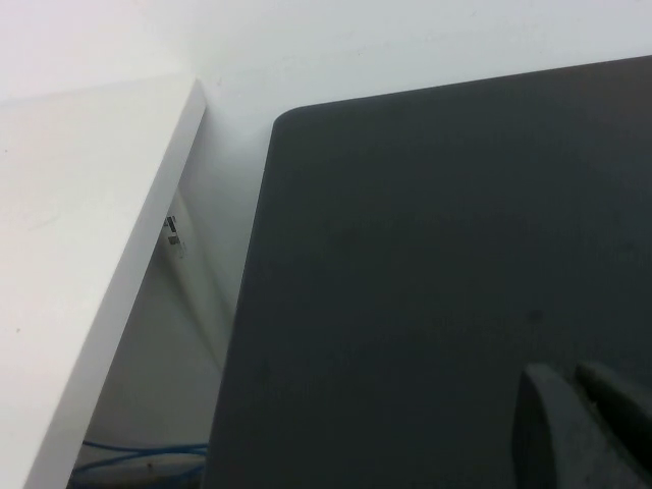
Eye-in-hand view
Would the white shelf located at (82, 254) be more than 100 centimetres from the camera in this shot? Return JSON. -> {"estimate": false}
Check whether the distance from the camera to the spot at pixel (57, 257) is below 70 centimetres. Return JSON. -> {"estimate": true}
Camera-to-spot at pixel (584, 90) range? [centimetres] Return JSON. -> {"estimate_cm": 53.3}
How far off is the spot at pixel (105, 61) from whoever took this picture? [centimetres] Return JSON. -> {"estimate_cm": 57.8}
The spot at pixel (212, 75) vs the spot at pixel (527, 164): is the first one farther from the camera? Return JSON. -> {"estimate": true}
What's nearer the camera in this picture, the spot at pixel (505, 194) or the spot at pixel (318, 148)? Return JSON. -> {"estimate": "spot at pixel (505, 194)"}
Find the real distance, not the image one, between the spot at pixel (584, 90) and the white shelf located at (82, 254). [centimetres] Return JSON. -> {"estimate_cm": 42.5}
